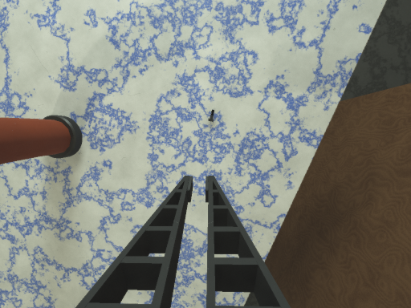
1. Tell me the distance between the camera and the bolt at (211, 116).
35.6cm.
2. Quick one: point (365, 175) or point (266, 18), which is farther out from the camera?
Point (365, 175).
3. I'd like to know the distance between the bolt at (211, 116) and point (221, 170).
11.1cm.
4. Guess how far point (221, 170) is from the lens.
37.5cm.
5. Which is the far one, point (132, 109) or point (406, 157)?
Point (406, 157).
